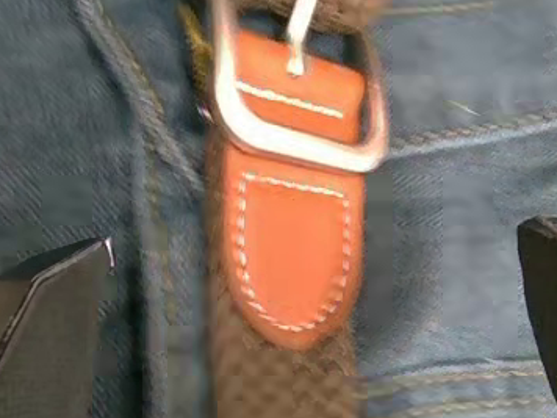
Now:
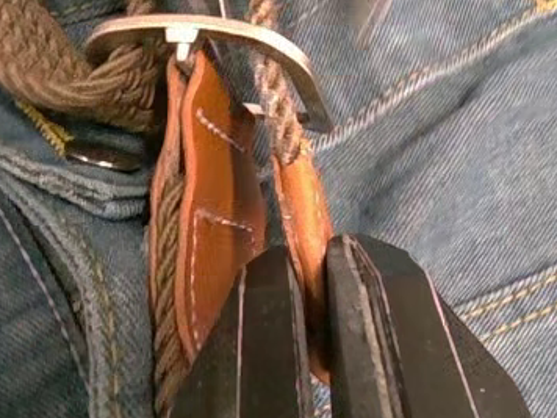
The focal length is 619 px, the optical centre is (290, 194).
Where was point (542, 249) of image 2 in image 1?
out of view
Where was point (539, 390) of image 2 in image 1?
out of view
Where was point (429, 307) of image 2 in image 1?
on the gripper
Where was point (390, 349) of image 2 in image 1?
on the gripper
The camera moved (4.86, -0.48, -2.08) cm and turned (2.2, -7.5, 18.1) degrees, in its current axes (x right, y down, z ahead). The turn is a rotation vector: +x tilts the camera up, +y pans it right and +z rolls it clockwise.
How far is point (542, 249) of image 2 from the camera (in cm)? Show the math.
In image 1: out of view, so can't triangulate
Depth by eye ≈ 15.9 cm
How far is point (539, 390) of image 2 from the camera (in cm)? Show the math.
In image 1: out of view, so can't triangulate
Depth by eye ≈ 14.8 cm
